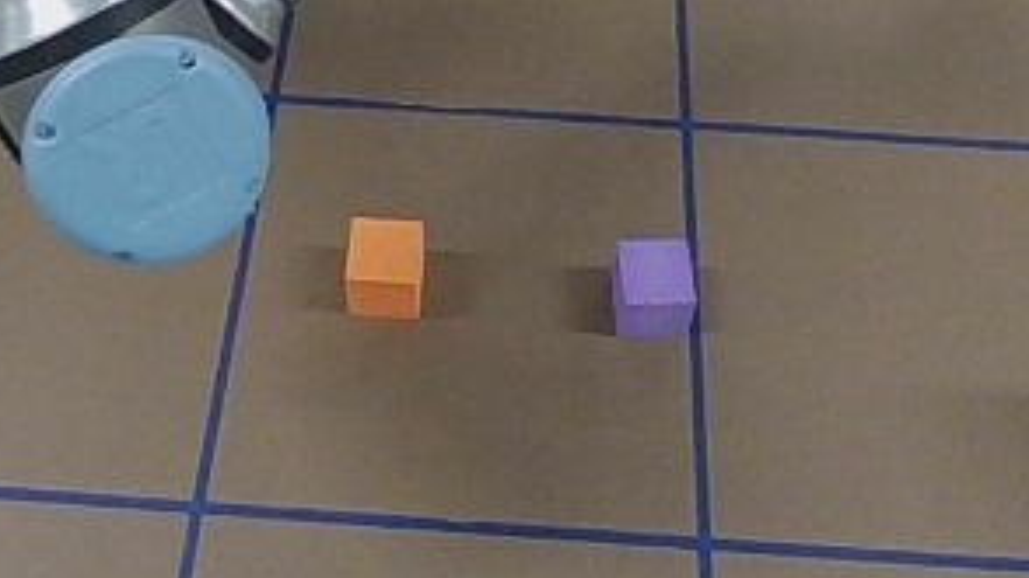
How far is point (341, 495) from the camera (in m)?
1.022
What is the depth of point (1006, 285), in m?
1.131
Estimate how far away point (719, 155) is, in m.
1.215
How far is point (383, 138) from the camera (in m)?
1.219
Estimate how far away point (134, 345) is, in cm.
109.8
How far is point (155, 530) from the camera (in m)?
1.008
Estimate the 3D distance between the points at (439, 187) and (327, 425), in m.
0.248
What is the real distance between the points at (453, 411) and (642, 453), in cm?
15.7
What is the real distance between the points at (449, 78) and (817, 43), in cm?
37.0
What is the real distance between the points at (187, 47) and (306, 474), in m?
0.523
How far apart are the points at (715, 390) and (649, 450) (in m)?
0.079
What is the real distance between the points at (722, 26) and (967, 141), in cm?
25.7
